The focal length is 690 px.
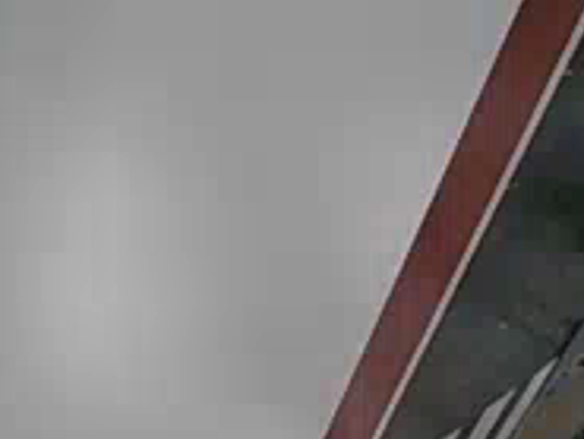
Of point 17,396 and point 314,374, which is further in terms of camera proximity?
point 314,374

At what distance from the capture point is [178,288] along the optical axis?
1.172ft

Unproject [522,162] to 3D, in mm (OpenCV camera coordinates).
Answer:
(970, -234, 3032)

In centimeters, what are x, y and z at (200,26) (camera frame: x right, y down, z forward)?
(-3.8, -7.8, 28.3)

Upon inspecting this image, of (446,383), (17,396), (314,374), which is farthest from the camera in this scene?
(446,383)

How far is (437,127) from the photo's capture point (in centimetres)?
47.2

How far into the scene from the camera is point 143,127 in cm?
28.6

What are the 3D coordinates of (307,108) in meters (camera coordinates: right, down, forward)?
(0.007, -0.057, 0.362)

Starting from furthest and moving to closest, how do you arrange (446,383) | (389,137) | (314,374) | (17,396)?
1. (446,383)
2. (314,374)
3. (389,137)
4. (17,396)

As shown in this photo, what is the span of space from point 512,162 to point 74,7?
9.575 ft

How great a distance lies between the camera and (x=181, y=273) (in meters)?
0.353

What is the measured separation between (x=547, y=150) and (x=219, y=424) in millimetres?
2987

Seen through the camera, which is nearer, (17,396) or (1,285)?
(1,285)

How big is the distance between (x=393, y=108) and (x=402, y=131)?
0.085 feet

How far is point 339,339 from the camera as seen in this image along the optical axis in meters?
0.531

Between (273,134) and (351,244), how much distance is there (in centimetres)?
14.3

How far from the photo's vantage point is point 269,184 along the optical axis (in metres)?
0.372

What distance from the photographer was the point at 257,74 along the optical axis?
32.2cm

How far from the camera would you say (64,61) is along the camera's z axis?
24.4cm

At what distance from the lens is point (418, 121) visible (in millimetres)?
451

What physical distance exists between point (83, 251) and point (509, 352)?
4.626 meters

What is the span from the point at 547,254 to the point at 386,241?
3.796 metres

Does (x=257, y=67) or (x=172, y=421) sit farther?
(x=172, y=421)
